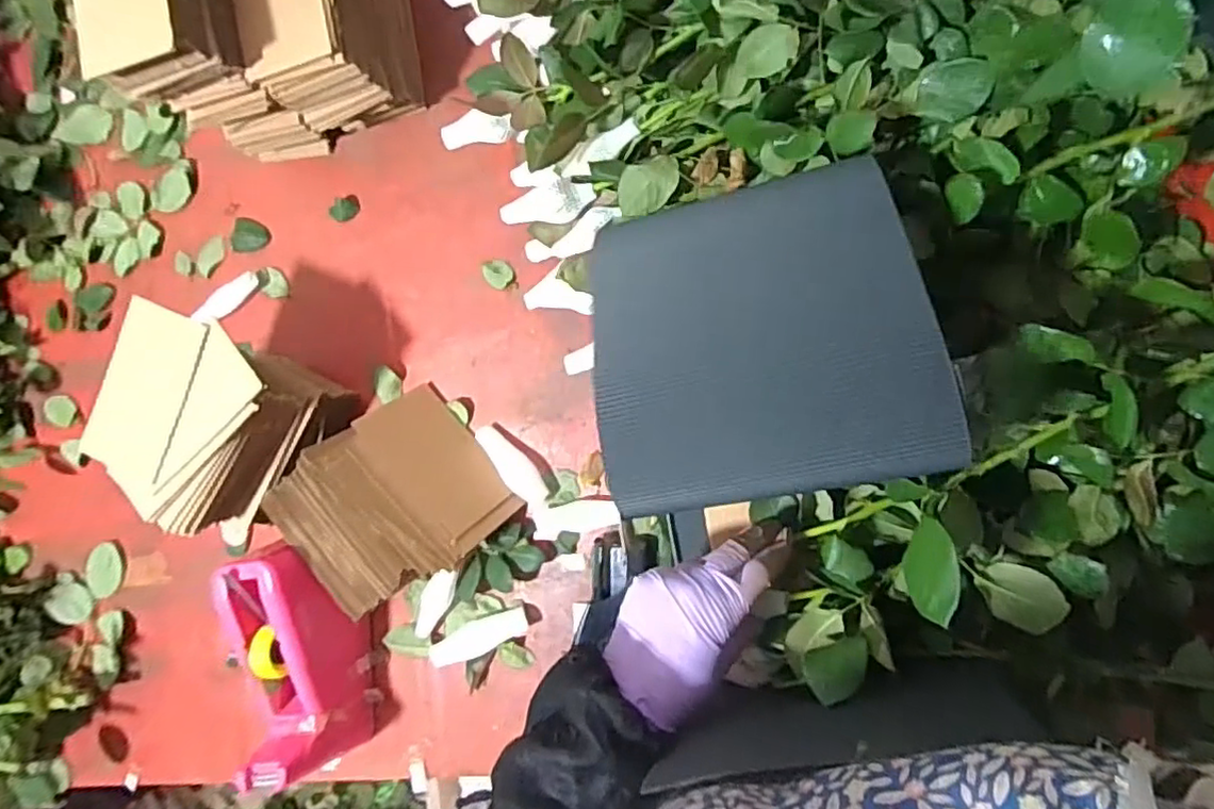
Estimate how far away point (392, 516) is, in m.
0.553
